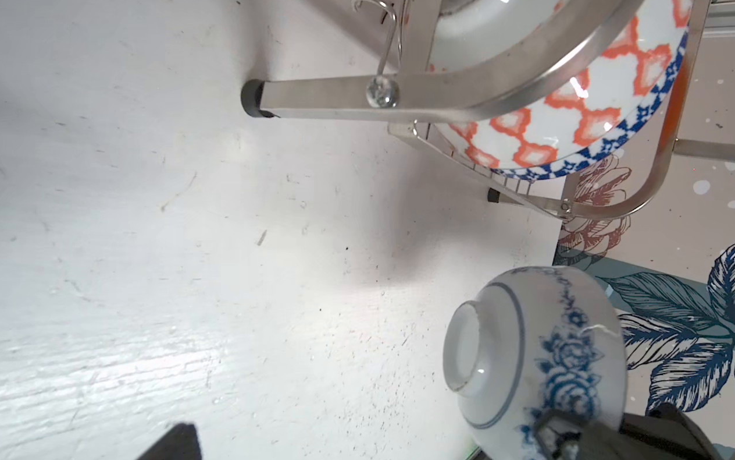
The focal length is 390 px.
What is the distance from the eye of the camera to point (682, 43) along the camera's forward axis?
14.2 cm

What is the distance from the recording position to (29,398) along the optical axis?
0.145 m

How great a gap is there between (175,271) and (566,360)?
18.5cm

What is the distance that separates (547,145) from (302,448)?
0.770 feet

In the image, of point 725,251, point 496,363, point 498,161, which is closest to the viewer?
point 498,161

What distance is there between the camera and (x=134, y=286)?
6.40 inches

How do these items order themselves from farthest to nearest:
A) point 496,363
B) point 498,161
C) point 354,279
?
point 354,279, point 496,363, point 498,161

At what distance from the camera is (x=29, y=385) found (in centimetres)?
14.4

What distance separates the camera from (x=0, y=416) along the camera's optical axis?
0.140 metres

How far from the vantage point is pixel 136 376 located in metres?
0.172

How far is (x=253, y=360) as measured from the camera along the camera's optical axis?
8.64 inches

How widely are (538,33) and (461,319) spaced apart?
172 mm

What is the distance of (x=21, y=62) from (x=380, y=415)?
1.039 ft

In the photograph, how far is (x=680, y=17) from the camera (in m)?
0.126

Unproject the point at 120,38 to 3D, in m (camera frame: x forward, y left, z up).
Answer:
(0.139, 0.086, 0.063)

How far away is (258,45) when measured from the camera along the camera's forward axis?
0.178 metres

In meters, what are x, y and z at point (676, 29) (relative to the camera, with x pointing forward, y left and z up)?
(0.126, -0.105, 0.064)

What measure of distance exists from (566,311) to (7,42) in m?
0.242

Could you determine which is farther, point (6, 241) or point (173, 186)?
point (173, 186)

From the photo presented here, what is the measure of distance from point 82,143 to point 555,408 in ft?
0.721

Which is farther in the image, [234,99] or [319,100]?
[234,99]

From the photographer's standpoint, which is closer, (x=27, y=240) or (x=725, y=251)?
(x=27, y=240)

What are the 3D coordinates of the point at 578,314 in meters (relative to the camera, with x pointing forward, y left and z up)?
(0.199, -0.110, -0.040)
